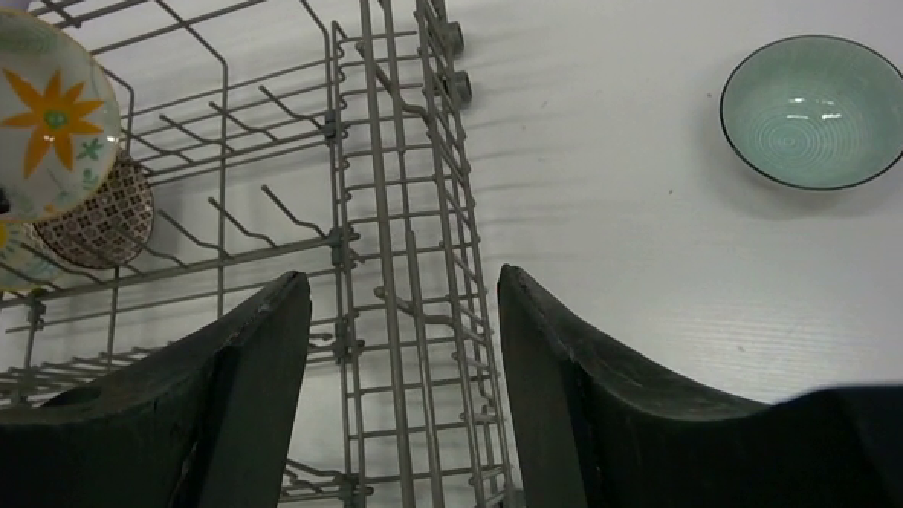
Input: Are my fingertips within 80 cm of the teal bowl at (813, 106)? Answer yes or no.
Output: Yes.
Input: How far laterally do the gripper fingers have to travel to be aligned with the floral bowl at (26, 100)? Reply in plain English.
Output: That's 24.1 cm to the left.
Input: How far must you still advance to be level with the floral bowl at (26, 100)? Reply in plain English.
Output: 20.8 cm forward.
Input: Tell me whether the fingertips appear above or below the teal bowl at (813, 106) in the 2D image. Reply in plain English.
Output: In the 2D image, the fingertips are below the teal bowl at (813, 106).
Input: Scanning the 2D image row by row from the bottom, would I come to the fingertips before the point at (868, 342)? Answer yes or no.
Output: No.
